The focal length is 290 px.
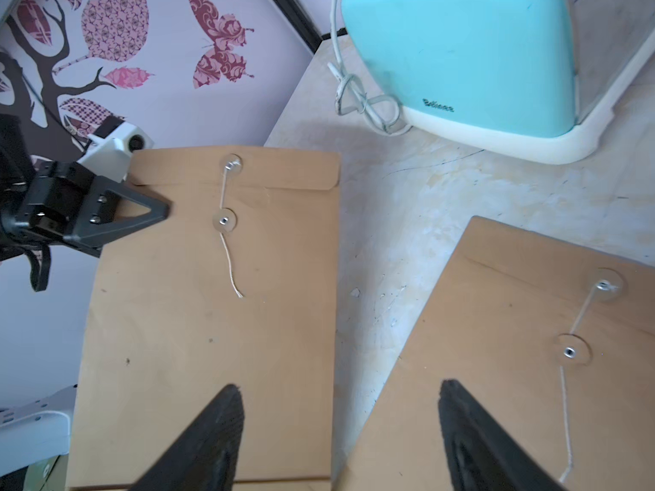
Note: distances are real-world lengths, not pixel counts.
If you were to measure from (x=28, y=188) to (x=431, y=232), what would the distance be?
0.41 m

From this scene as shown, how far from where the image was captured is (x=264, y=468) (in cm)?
25.7

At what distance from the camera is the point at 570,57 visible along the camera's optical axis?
0.633 ft

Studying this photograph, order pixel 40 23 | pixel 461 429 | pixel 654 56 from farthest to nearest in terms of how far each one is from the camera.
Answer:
pixel 40 23, pixel 654 56, pixel 461 429

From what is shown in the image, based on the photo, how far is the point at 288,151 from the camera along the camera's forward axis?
31.0 centimetres

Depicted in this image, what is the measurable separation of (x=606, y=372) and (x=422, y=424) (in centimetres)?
15.0

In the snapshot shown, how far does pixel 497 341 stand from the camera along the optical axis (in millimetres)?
255

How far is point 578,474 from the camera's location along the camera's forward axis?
0.650 ft

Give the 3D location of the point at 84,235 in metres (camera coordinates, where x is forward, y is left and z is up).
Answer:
(0.279, 0.229, 0.009)

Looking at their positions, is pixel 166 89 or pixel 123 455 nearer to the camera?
pixel 123 455

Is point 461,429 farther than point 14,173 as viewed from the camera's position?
No

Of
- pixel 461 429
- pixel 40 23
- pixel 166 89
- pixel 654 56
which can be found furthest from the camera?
pixel 166 89

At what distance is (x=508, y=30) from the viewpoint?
194 mm

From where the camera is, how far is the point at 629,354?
7.92 inches

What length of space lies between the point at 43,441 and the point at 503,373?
0.53 m

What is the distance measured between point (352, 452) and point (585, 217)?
12.21 inches

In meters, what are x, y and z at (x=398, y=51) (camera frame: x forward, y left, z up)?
(0.295, -0.075, 0.193)

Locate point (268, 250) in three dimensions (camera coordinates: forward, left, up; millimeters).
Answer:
(289, 58, -4)

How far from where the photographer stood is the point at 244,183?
0.30 meters

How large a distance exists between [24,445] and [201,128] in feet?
1.88

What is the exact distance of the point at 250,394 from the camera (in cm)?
26.7

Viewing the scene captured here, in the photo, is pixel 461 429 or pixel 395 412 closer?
pixel 461 429

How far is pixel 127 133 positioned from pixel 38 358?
0.59m
